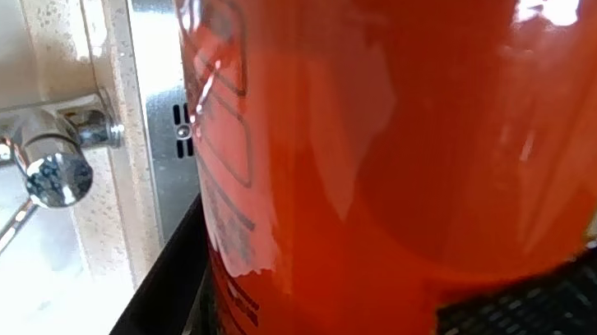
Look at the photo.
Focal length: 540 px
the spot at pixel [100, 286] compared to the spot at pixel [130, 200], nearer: The spot at pixel [130, 200].
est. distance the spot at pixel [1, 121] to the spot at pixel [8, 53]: 0.056 metres.
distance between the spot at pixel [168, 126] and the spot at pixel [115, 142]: 0.051 metres.
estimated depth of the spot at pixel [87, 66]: 0.462 metres.
